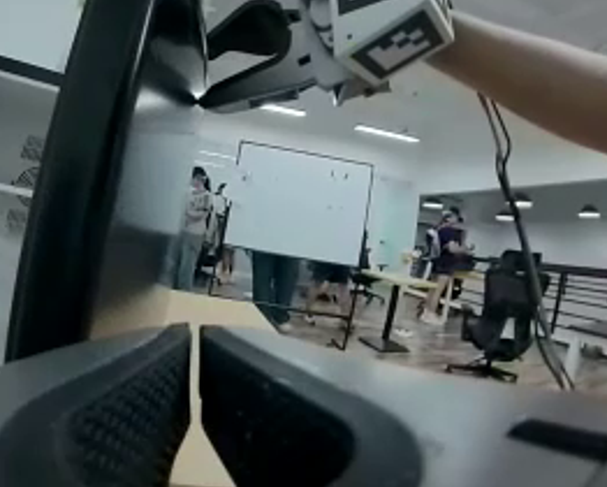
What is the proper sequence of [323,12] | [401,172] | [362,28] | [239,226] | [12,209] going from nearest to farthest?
[362,28] → [323,12] → [12,209] → [239,226] → [401,172]

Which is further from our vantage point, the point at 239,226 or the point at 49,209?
the point at 239,226

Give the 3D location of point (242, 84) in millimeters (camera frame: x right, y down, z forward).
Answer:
(-42, -119, 244)

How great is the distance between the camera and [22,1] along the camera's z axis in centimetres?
69.7

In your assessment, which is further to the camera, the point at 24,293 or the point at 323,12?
the point at 323,12

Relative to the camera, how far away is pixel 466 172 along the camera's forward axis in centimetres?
600.1

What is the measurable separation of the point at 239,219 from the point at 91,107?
3.030 metres

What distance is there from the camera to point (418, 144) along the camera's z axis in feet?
19.061

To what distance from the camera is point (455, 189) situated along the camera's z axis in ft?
19.724

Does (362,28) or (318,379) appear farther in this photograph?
(362,28)

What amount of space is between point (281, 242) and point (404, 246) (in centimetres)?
323.9

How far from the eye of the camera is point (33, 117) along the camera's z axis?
1.187 feet

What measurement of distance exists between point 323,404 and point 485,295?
3436mm

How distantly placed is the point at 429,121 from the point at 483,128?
0.984 metres

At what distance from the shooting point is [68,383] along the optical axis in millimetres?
68

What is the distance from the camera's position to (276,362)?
95 millimetres

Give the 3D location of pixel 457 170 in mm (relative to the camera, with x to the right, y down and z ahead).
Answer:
(2648, -1129, 5981)

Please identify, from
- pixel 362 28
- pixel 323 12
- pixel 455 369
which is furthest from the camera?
pixel 455 369

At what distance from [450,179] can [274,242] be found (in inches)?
158.96

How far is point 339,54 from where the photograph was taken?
0.193m

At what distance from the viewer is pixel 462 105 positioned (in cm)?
561.5

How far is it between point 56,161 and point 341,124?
578.5 cm

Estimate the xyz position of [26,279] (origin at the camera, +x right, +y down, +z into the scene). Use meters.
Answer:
(-0.088, 0.017, 0.093)
